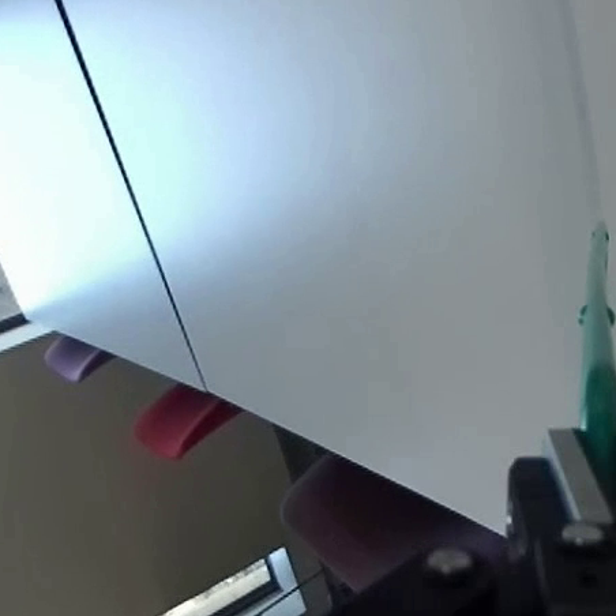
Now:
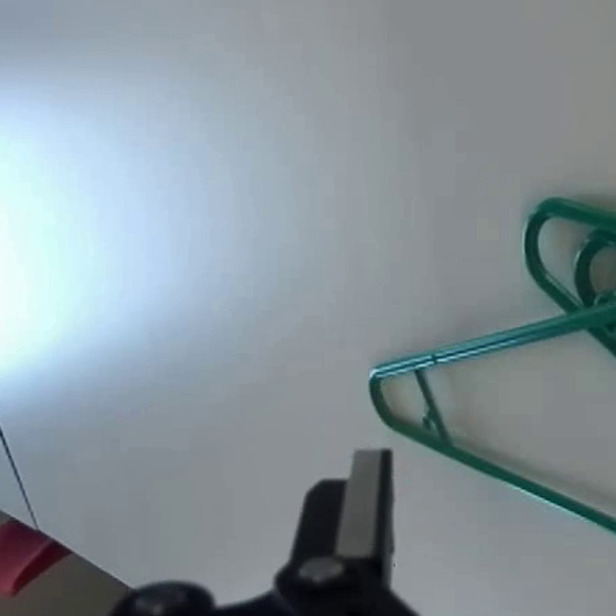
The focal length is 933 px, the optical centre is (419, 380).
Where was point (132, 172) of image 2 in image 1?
[331, 11]
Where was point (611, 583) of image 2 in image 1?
out of view
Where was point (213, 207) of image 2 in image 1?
[420, 37]
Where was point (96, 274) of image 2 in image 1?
[284, 125]
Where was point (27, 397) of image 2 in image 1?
[203, 261]
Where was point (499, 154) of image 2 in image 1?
out of view
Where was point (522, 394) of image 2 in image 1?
out of view
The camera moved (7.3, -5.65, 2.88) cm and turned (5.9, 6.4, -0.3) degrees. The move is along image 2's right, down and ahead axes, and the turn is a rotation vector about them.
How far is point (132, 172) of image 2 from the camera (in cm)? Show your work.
Same point in image 1: (331, 11)
Lens distortion: small
Corrected for the turn = (331, 11) rotated by (-5.9, -6.4, 0.3) degrees = (231, 112)
Disparity in x = 231 − 132 = 99 px
Pixels from centre = 231 − 419 = -188 px
Depth = (focal length × move right − pixels from centre × move ahead) / disparity = (933 × 7.3 − (-188) × 2.88) / 99 = (6810.9 − (-541.44)) / 99 = 7352.34 / 99 = 74.3 cm
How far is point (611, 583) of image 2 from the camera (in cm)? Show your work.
Same point in image 1: out of view, so can't triangulate
Depth ≈ 50.0 cm
